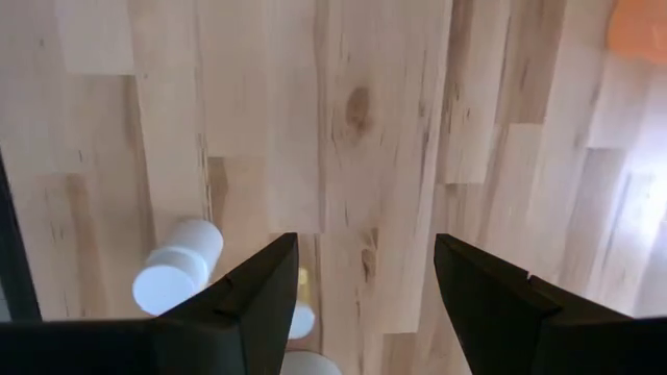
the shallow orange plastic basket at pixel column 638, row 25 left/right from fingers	right: 221 millimetres
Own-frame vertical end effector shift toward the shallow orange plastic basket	up
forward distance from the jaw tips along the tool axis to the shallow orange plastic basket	192 millimetres
